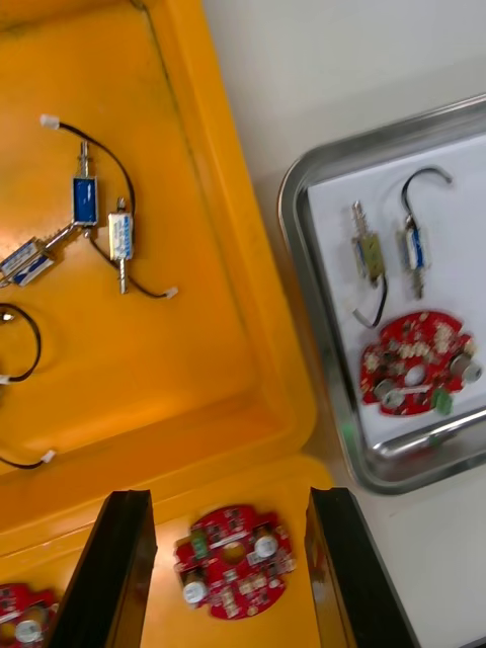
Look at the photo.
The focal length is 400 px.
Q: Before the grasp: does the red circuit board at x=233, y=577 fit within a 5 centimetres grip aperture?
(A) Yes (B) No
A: B
